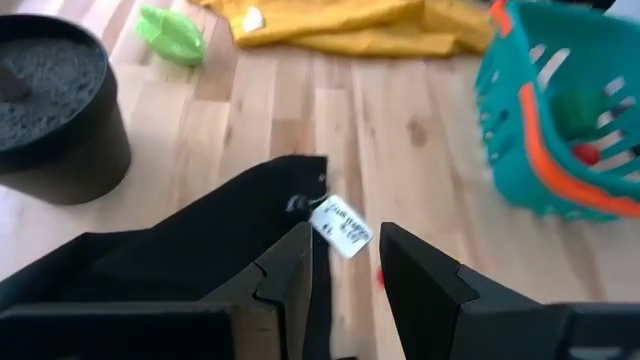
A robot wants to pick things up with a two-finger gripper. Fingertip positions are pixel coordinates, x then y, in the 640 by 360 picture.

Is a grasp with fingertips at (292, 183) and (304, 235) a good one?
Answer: Yes

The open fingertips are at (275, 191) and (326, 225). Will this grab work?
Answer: No

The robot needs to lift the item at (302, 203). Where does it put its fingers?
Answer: [[293, 188], [302, 230]]

